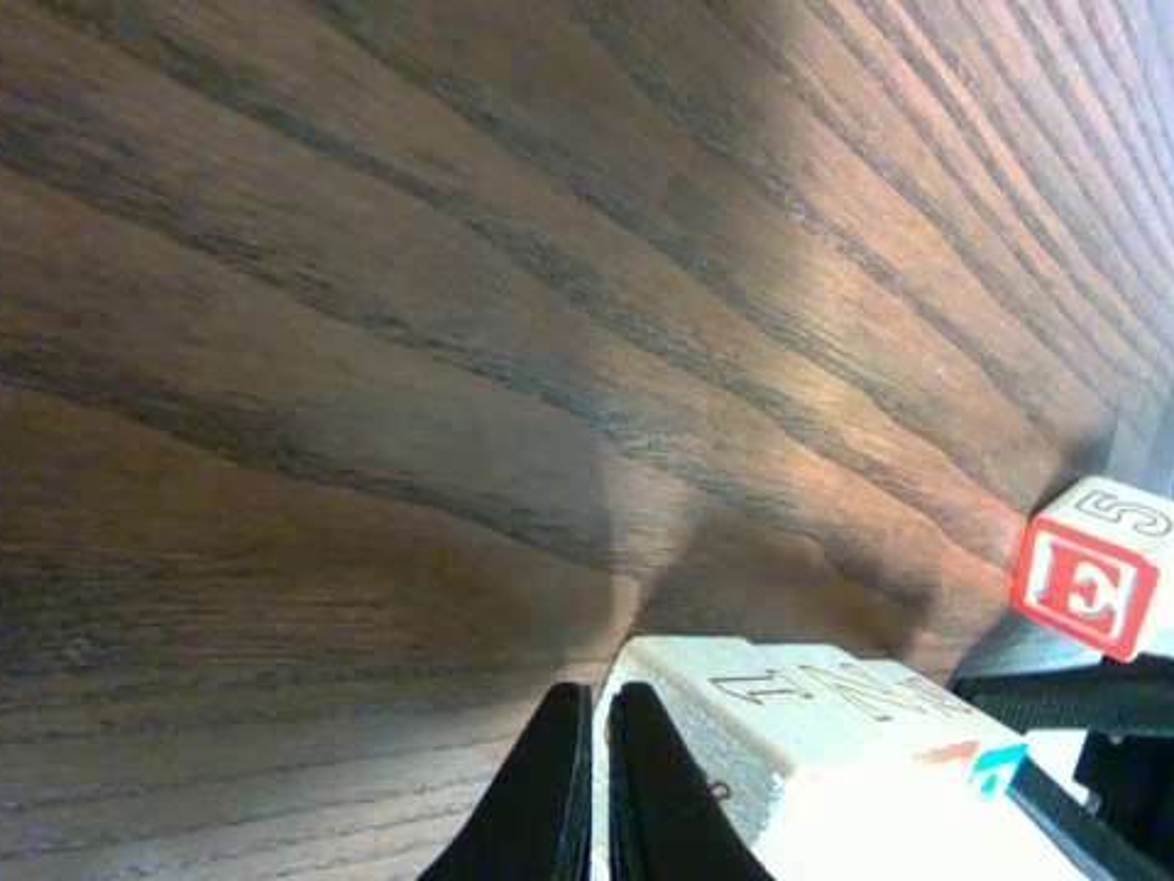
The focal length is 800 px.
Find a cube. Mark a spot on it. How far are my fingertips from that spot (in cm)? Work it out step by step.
Where the fingertips would meet: at (588, 722), depth: about 9.5 cm
Cube: at (1114, 539), depth: about 18.6 cm
Forward = object depth - fingertip depth = 18.6 - 9.5 = 9.1 cm
Right of the fingertips: about 12.3 cm
Down from the fingertips: about -1.1 cm
Distance = sqrt(forward^2 + right^2 + down^2) = sqrt(9.1^2 + 12.3^2 + (-1.1)^2) = 15.3 cm
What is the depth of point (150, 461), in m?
0.066
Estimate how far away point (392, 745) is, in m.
0.093
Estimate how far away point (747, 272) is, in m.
0.104
